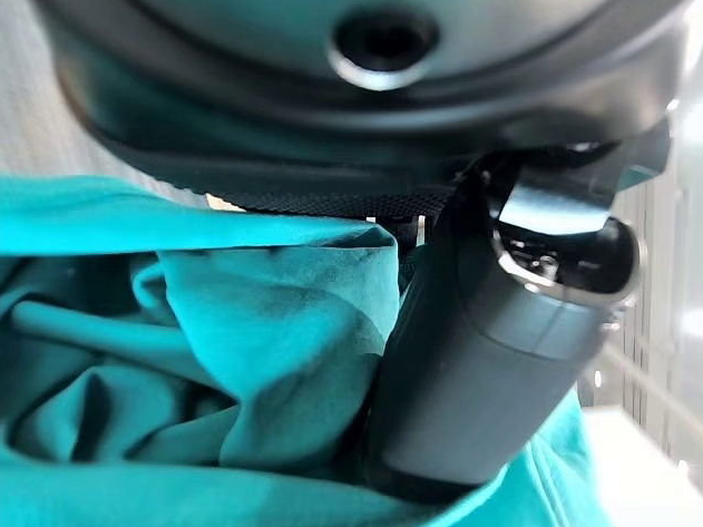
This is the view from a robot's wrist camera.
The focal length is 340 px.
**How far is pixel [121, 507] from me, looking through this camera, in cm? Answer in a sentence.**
It's about 8.4 centimeters away.

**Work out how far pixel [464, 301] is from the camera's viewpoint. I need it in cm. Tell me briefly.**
About 6.2 centimeters.

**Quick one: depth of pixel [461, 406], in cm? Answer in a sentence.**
I'd estimate 6.9 centimeters.

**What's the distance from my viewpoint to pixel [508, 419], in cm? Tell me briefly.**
Looks like 6.9 centimeters.

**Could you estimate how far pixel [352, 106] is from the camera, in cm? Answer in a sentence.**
Its depth is about 5.3 centimeters.

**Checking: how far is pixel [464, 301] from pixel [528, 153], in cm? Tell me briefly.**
Around 2.9 centimeters.

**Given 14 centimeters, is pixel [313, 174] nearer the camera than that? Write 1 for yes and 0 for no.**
1

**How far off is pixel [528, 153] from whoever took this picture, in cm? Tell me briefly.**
Close to 6.1 centimeters.

